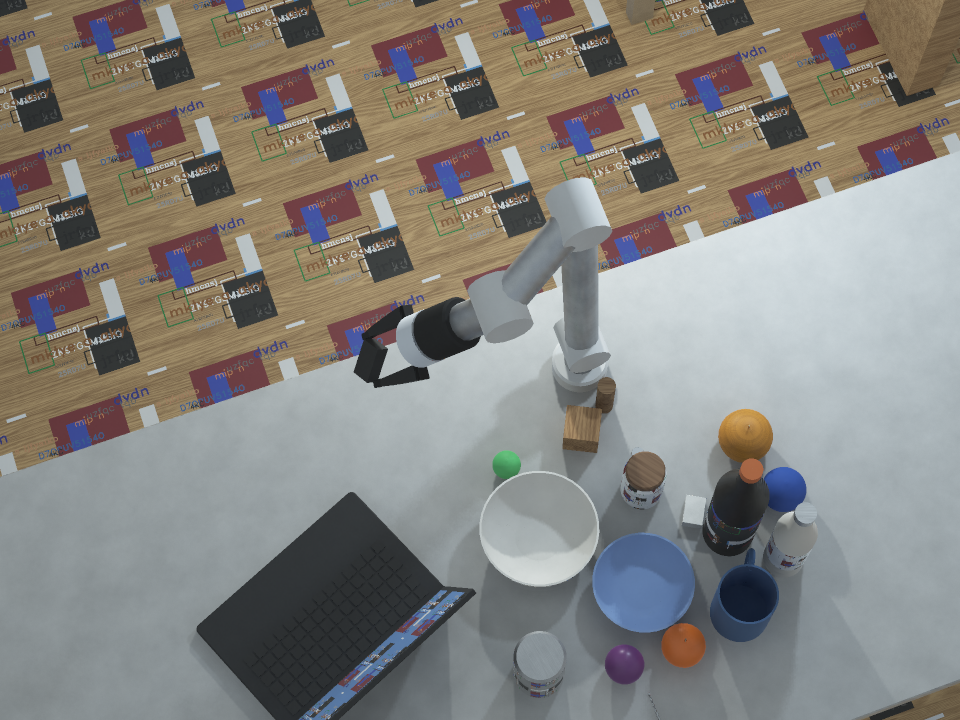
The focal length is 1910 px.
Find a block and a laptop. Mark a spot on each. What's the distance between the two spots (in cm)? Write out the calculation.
Block: pixel (582, 428), depth ≈ 283.4 cm
Laptop: pixel (329, 616), depth ≈ 277.8 cm
Offset in the image plane ≈ 46.0 cm
Depth offset = 283.4 - 277.8 = 5.6 cm
Straight-line distance = sqrt(offset in the image plane^2 + depth offset^2) = sqrt(46.0^2 + 5.6^2) = 46.3 cm
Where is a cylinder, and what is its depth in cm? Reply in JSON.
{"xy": [605, 394], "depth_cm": 281.9}
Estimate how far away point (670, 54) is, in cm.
392.7
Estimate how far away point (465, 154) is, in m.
3.851
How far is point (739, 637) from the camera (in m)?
2.742
